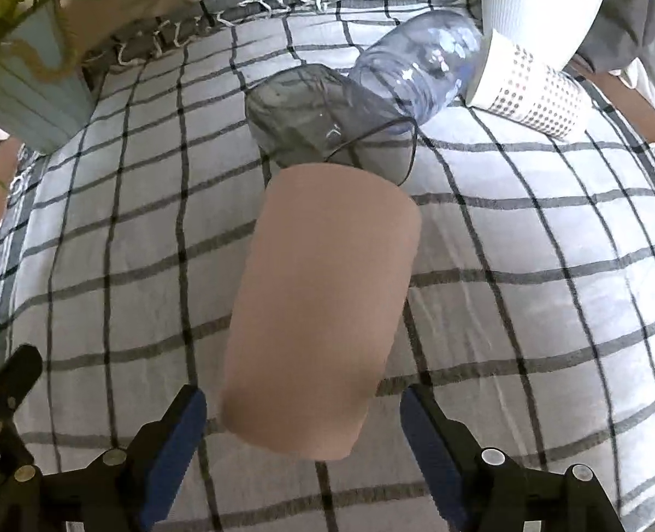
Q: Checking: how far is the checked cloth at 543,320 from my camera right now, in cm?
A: Roughly 16.4 centimetres from the viewpoint.
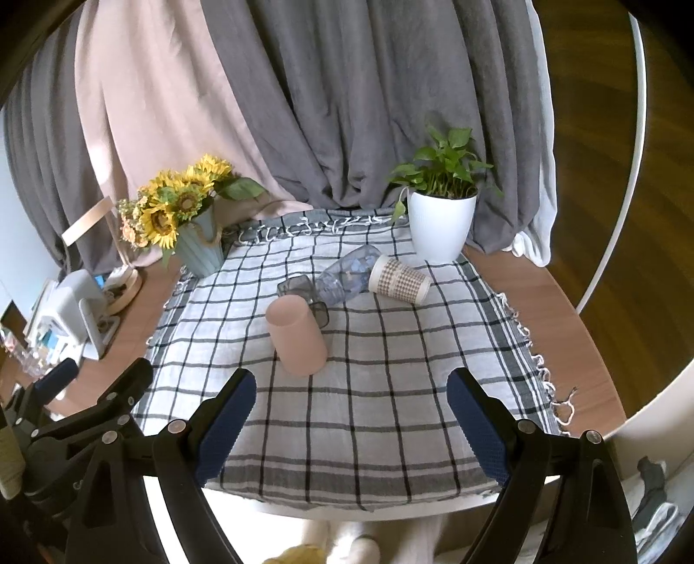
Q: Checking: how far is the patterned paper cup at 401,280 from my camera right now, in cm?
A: Roughly 43.3 centimetres from the viewpoint.
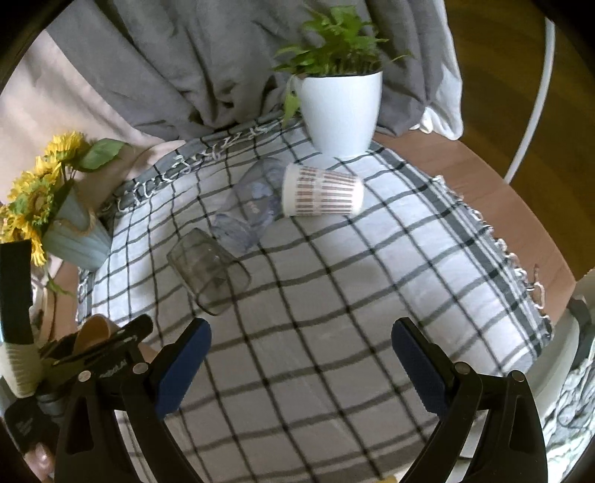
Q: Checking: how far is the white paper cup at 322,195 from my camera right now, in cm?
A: Roughly 26.2 centimetres from the viewpoint.
